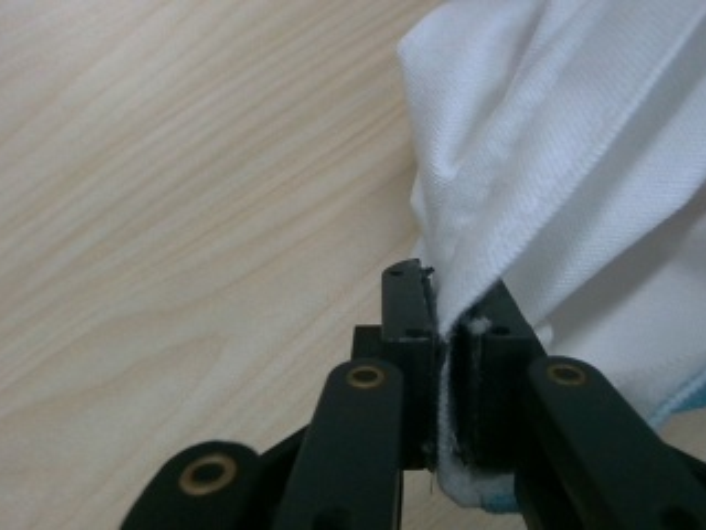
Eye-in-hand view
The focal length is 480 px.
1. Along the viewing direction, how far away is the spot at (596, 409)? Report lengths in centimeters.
6.1
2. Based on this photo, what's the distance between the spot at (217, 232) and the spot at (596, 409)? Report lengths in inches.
5.5
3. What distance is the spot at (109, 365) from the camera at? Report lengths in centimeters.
16.0
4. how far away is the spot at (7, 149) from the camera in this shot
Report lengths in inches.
7.5
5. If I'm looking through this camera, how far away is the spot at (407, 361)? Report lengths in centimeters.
7.9
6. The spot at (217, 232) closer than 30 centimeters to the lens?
yep
